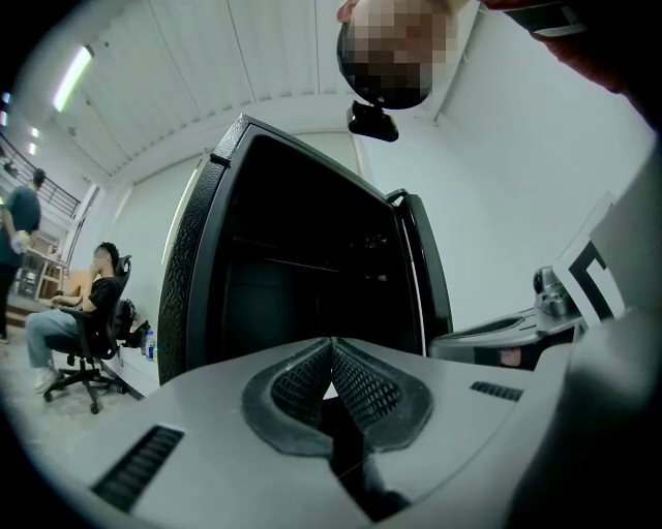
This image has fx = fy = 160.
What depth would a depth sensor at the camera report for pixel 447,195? 1121 millimeters
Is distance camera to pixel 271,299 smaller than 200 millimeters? no
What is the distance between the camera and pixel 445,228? 1024 millimeters
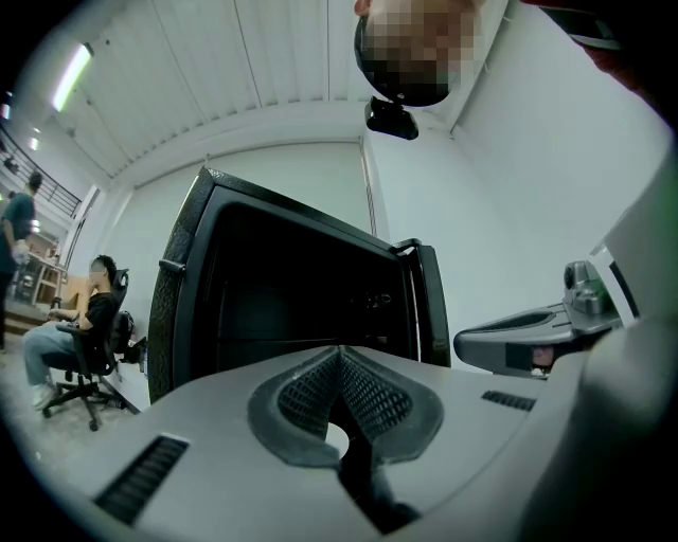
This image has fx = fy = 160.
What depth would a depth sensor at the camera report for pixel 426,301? 293 millimeters
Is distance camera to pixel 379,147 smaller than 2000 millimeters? yes
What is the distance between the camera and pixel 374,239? 310 millimeters
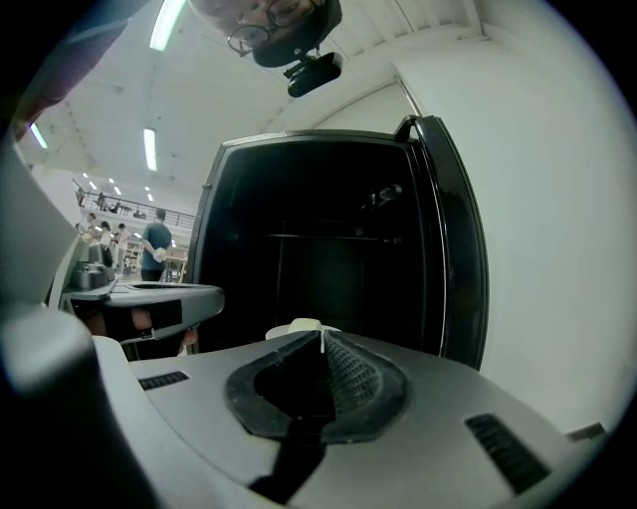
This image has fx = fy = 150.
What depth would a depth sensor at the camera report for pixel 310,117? 1643 millimeters
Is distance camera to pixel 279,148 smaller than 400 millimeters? yes
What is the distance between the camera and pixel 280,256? 542 millimeters
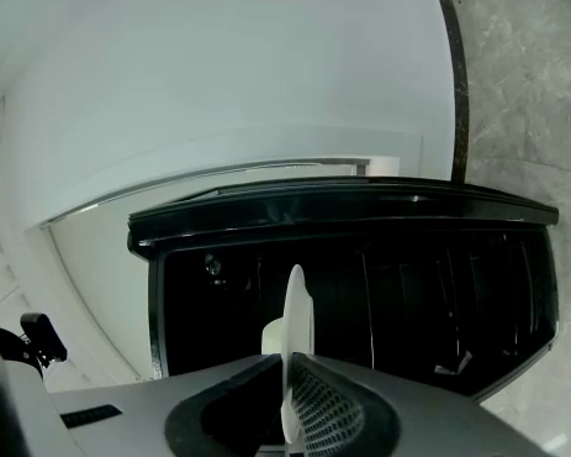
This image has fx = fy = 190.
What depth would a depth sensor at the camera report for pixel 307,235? 287 millimeters
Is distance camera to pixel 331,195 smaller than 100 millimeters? no
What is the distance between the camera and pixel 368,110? 643 millimeters
